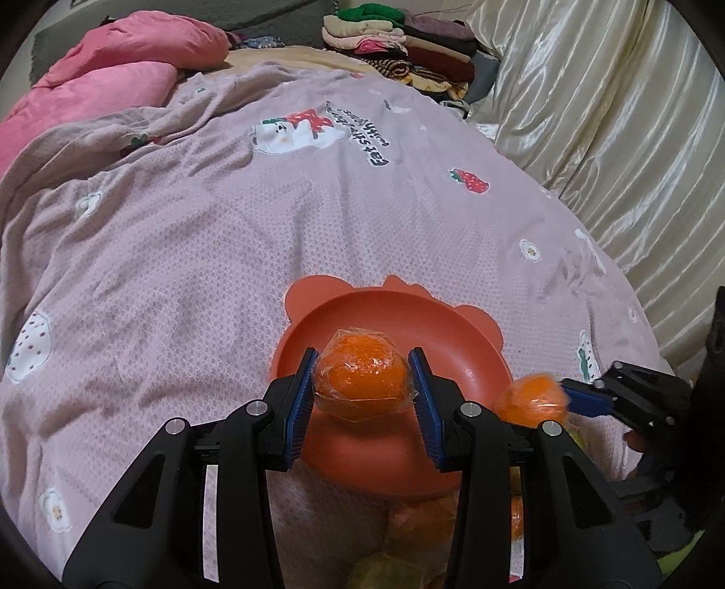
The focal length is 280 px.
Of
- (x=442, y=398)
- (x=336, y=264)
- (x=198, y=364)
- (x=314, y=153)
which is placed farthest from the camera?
(x=314, y=153)

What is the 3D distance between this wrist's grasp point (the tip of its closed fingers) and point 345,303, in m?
0.056

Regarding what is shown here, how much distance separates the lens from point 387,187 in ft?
0.959

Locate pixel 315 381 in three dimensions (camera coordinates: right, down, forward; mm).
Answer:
(-17, 34, 99)

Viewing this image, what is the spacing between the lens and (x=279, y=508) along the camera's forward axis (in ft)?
0.355

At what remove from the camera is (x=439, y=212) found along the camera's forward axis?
28.9 centimetres

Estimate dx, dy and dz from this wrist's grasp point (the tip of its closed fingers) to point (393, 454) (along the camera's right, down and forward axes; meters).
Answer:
(0.018, 0.057, 0.005)

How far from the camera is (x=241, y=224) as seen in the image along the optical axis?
0.630ft

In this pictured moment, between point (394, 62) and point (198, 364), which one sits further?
point (394, 62)

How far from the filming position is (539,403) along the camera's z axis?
0.347 feet

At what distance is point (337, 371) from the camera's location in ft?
0.316

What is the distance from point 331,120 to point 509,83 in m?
1.432

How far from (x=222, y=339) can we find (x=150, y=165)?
215 mm

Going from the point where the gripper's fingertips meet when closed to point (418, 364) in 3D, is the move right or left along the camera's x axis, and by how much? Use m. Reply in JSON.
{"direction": "right", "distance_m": 0.022}

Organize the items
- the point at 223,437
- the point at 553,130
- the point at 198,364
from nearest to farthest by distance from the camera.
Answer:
the point at 223,437
the point at 198,364
the point at 553,130

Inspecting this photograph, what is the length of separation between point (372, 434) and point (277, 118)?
1.393 ft

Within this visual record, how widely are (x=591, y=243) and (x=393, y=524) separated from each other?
0.531m

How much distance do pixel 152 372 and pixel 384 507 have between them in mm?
153

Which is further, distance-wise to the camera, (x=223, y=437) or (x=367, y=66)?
(x=367, y=66)

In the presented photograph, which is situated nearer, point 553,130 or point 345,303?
point 345,303

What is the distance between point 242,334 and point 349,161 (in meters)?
0.244

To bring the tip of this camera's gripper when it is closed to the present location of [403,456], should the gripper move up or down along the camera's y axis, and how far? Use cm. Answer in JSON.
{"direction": "down", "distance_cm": 5.8}

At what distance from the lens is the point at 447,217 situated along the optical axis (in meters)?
0.286

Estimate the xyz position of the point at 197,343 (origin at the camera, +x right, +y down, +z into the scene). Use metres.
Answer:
(-0.095, 0.031, 0.140)

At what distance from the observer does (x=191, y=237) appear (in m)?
0.179

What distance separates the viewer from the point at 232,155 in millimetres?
261

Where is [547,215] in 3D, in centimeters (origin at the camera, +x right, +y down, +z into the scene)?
(29.7, -11.9, 36.7)
